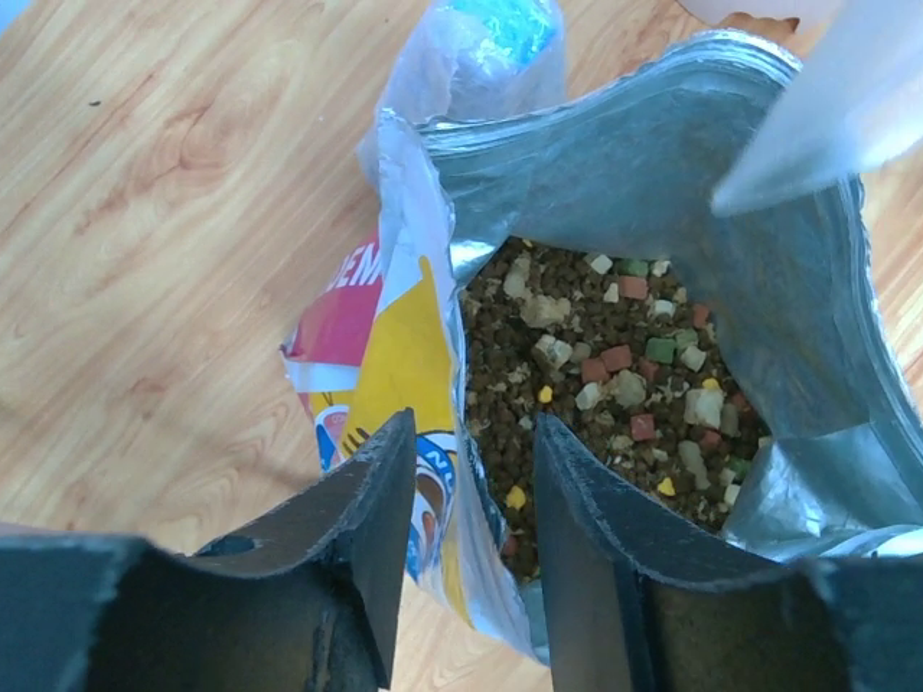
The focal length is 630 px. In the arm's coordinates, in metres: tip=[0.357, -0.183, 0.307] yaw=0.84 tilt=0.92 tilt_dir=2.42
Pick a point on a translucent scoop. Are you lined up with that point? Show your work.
Translucent scoop: at (916, 61)
Spot straight below the gripper: (476, 395)
Error right in the picture ≈ 0.069 m
Error up in the picture ≈ 0.063 m
Picture right, in the arm's axes = (cos(yaw), sin(yaw)) = (cos(0.84), sin(0.84)) = (0.667, 0.745)
Picture up, in the arm's axes = (-sin(yaw), cos(yaw)) = (-0.745, 0.667)
Move = error right · picture right + error up · picture up = 0.069 · (0.667, 0.745) + 0.063 · (-0.745, 0.667) = (-0.001, 0.093) m
New position = tip + move = (0.357, -0.183) + (-0.001, 0.093) = (0.356, -0.090) m
Distance to move = √((-0.001)² + 0.093²) = 0.093 m
Lined up (within 0.02 m)? 0.093 ≥ 0.02, so no
